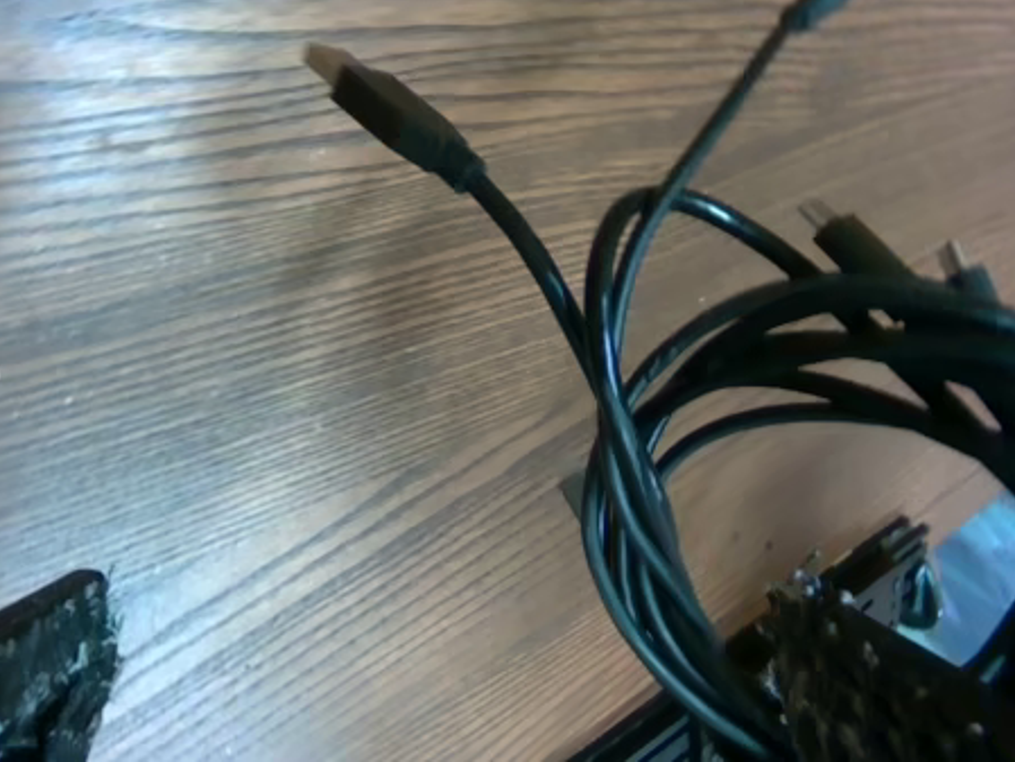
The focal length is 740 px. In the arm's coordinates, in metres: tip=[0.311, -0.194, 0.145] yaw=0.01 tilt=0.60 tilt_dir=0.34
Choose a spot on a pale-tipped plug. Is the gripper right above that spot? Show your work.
Pale-tipped plug: at (335, 62)
Where the gripper would land: (174, 349)
Gap right in the picture: about 0.055 m
Gap up in the picture: about 0.084 m
Picture right, in the arm's axes = (cos(yaw), sin(yaw)) = (cos(0.01), sin(0.01)) = (1.000, 0.010)
Picture up, in the arm's axes = (-sin(yaw), cos(yaw)) = (-0.010, 1.000)
Move = gap right * picture right + gap up * picture up = 0.055 * (1.000, 0.010) + 0.084 * (-0.010, 1.000) = (0.054, 0.085) m
Goal = tip + move = (0.311, -0.194) + (0.054, 0.085) = (0.365, -0.109) m
Length of the move = sqrt(0.054^2 + 0.085^2) = 0.101 m
Lined up (within 0.02 m)? 0.101 >= 0.02, so no
